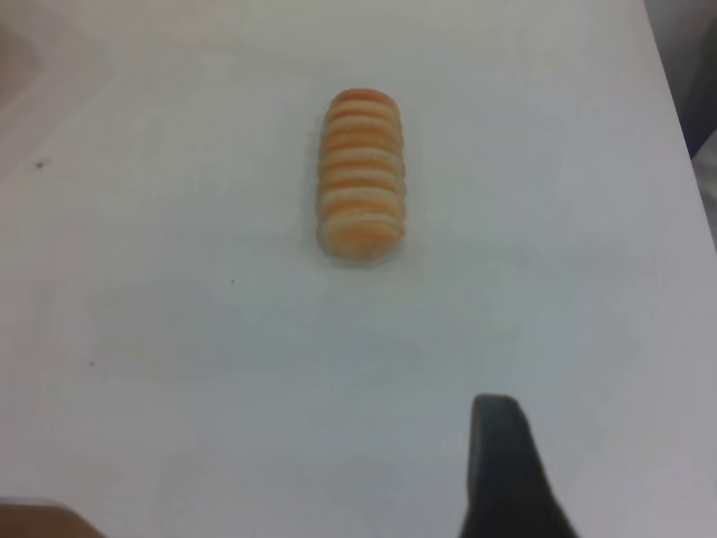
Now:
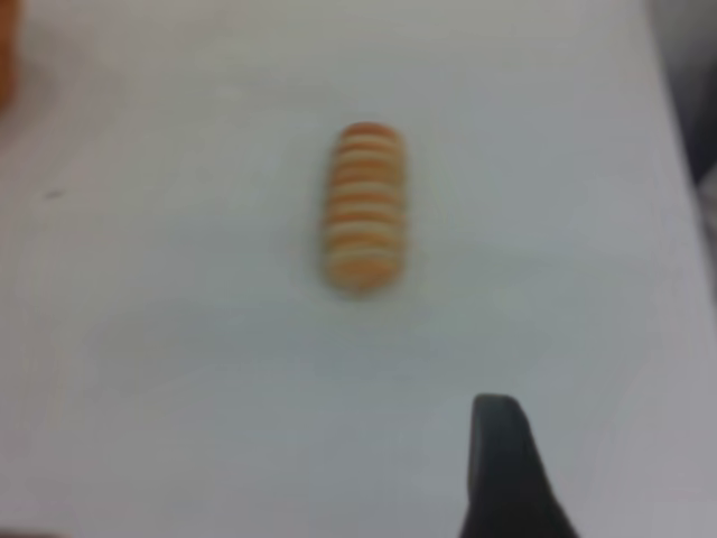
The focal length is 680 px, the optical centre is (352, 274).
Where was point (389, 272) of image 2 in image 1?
[388, 239]
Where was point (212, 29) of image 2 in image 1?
out of view
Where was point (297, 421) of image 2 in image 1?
[296, 392]
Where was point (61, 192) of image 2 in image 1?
[46, 162]
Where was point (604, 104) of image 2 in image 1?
[601, 72]
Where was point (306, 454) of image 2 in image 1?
[306, 424]
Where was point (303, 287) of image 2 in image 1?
[299, 256]
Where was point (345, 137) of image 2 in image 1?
[339, 103]
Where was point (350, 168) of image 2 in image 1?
[345, 134]
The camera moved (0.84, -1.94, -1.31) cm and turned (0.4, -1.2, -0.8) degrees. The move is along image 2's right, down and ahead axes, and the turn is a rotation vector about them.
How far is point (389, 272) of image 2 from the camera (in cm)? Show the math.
Match in image 1: (388, 239)
Lens distortion: small
Without the rotation = (388, 239) rotated by (-0.4, 1.2, 0.8) degrees = (403, 244)
Disparity in y = 244 − 272 = -28 px
Pixels from centre = 244 − 274 = -30 px
Depth = (focal length × move down − pixels from centre × move ahead) / disparity = (680 × (-1.94) − (-30) × (-1.31)) / (-28) = (-1319.2 − 39.3) / (-28) = -1358.5 / (-28) = 48.5 cm
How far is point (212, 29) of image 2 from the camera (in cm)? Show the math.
Match in image 1: out of view, so can't triangulate
Depth by eye ≈ 63.4 cm
